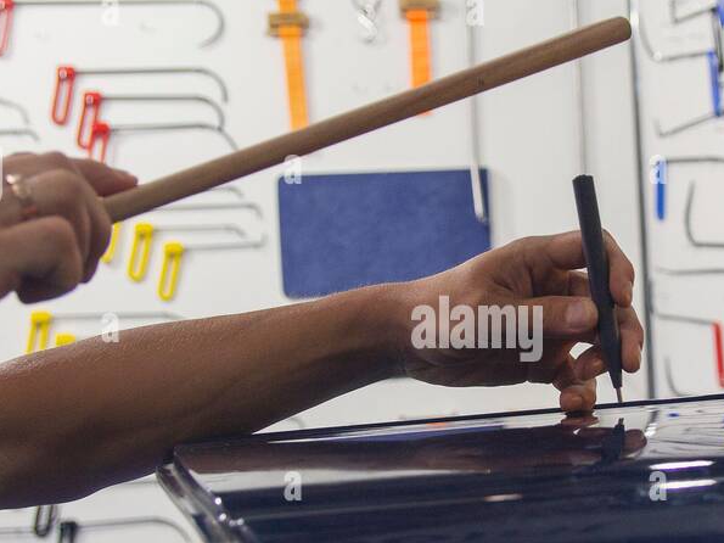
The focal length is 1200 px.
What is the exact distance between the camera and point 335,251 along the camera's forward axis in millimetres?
2463

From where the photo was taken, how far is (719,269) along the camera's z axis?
2255mm

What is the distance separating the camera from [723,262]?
7.36 ft

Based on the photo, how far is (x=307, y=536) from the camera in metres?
0.49

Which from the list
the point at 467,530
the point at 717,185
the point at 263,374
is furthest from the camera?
the point at 717,185

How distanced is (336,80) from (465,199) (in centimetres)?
35

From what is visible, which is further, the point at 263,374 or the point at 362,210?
the point at 362,210

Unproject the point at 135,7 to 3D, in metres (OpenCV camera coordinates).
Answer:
(-0.43, -0.51, 2.45)

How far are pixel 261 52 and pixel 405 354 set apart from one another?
1.56 m

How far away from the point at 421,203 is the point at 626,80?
0.52 metres

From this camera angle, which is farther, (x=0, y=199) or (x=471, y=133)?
(x=471, y=133)

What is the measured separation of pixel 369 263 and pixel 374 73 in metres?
0.38

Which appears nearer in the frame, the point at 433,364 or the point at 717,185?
the point at 433,364

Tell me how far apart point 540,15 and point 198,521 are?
2.12m

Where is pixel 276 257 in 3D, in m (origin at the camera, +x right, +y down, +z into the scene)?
(-0.17, -0.03, 2.47)

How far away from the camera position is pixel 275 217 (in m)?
2.47

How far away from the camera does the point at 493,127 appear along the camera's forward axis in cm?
250

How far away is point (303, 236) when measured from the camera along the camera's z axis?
2464mm

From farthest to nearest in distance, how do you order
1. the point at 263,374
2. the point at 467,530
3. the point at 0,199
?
1. the point at 263,374
2. the point at 0,199
3. the point at 467,530

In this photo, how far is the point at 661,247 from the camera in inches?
98.6

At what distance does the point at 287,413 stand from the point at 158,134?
158cm

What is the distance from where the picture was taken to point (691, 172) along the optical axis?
2.36 meters

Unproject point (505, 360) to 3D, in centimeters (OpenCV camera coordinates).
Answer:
(12, 8, 101)
